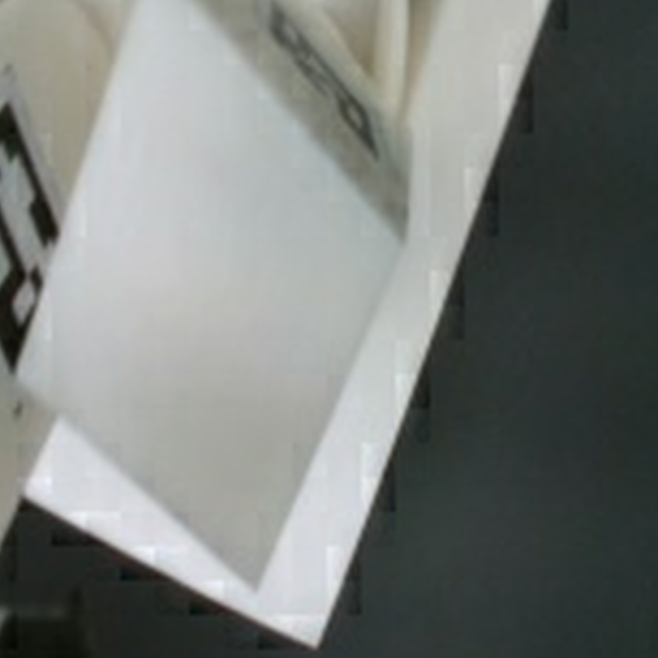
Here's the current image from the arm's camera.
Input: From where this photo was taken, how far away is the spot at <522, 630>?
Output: Around 229 mm.
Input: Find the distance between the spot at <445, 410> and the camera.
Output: Around 204 mm.
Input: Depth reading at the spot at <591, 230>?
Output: Around 192 mm.
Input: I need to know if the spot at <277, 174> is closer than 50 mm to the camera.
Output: No.
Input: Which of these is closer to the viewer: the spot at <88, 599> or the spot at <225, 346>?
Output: The spot at <225, 346>.
